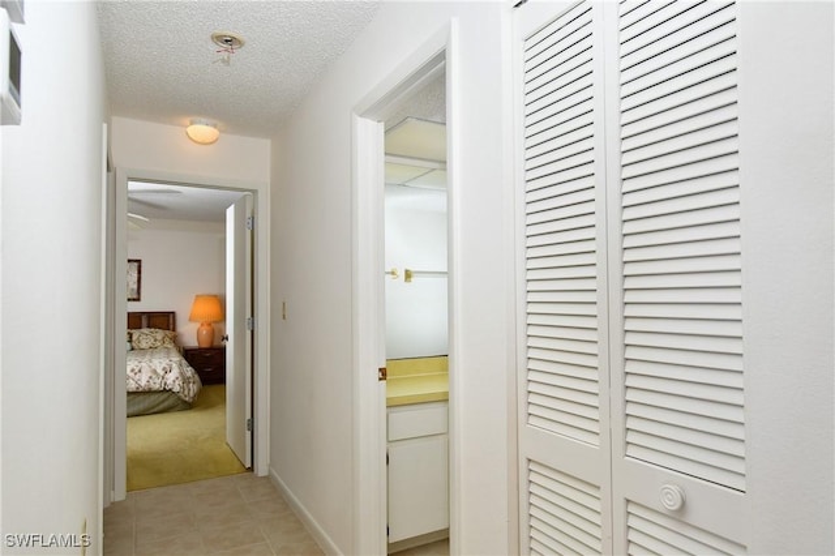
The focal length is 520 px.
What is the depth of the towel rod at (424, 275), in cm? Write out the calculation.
Opposite edges: (403, 275), (447, 275)
Physical size ≈ 28.6 cm
Size in pixels = 447 − 403 = 44 px
Distance from the camera = focal length × physical size / size in pixels = 520 × 28.6 / 44 = 338.0 cm
